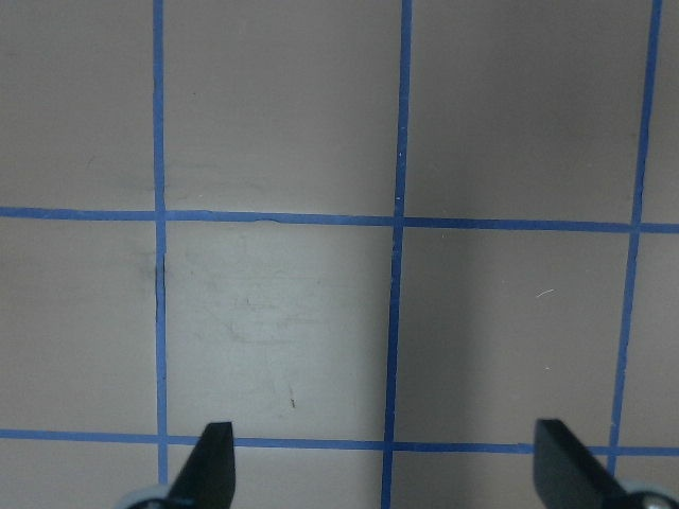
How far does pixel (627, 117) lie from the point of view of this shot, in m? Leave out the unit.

0.485

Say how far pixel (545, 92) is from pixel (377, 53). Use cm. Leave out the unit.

17.0

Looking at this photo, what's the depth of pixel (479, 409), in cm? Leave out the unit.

51.8

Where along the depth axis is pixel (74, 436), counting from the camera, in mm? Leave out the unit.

520

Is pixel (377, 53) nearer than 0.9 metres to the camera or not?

yep

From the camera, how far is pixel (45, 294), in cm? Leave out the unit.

50.3

